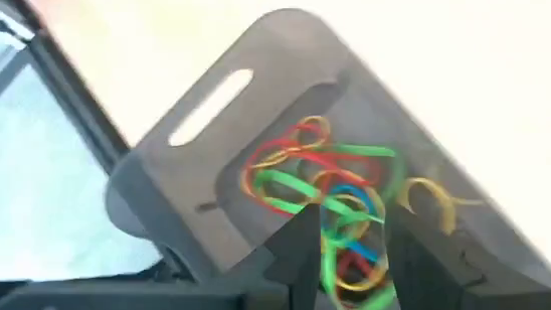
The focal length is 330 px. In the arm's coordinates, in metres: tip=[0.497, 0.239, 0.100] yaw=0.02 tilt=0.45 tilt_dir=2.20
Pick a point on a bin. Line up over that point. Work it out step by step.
Bin: pixel (200, 179)
Going straight down, the gripper lands at: (376, 201)
Offset right in the picture ≈ -0.117 m
Offset up in the picture ≈ 0.011 m
Picture right, in the arm's axes = (cos(yaw), sin(yaw)) = (cos(0.02), sin(0.02)) = (1.000, 0.020)
Picture up, in the arm's axes = (-sin(yaw), cos(yaw)) = (-0.020, 1.000)
Move = offset right * picture right + offset up * picture up = -0.117 * (1.000, 0.020) + 0.011 * (-0.020, 1.000) = (-0.117, 0.009) m
Goal = tip + move = (0.497, 0.239) + (-0.117, 0.009) = (0.380, 0.248) m
Distance to move = sqrt((-0.117)^2 + 0.009^2) = 0.117 m
Already lined up (within 0.02 m)? 0.117 >= 0.02, so no
